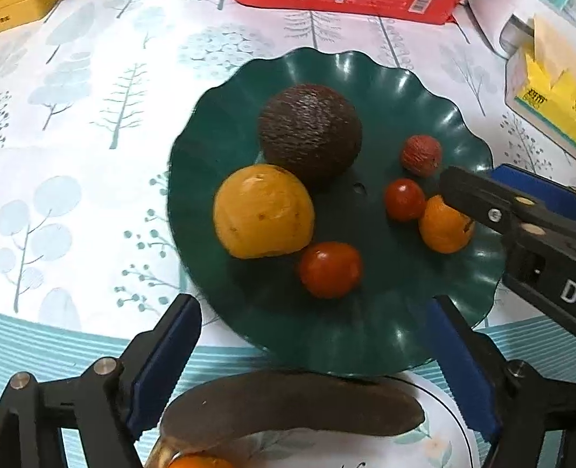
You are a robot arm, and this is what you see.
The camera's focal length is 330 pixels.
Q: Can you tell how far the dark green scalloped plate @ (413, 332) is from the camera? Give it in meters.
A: 0.185
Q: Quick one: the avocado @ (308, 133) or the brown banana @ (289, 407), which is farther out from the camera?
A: avocado
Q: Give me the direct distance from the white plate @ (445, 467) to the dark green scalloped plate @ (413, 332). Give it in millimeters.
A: 109
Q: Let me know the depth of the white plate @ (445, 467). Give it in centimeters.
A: 16.8
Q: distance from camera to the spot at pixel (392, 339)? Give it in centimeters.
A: 18.3
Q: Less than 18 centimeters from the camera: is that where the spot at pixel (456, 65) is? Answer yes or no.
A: No
